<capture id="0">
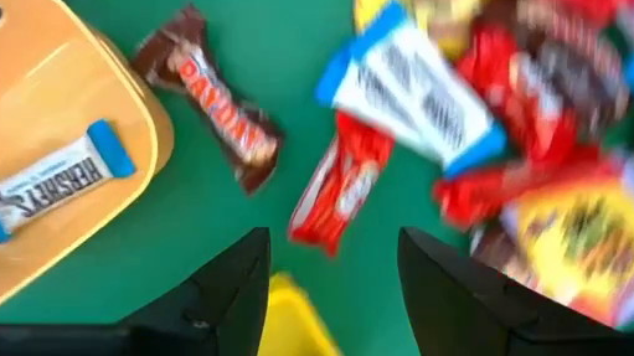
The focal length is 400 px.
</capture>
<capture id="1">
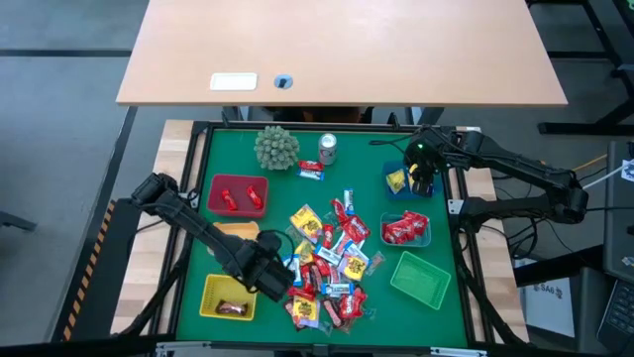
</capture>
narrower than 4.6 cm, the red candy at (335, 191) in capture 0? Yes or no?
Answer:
Yes
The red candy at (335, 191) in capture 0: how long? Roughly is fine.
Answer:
7 cm
